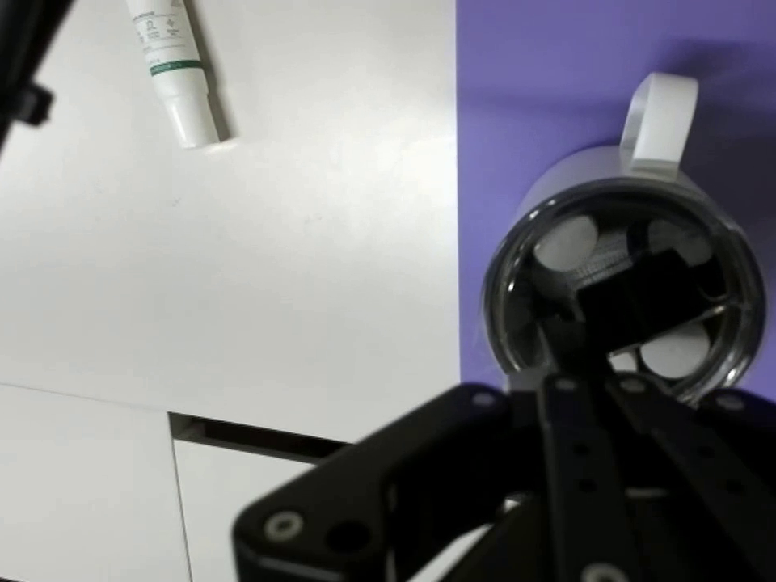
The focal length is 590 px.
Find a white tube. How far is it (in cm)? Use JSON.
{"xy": [182, 82], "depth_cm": 26.9}
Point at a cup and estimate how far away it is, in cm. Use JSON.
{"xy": [623, 257], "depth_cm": 18.3}
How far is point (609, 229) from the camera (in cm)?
18.2
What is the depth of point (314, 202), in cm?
29.8
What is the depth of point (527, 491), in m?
0.127
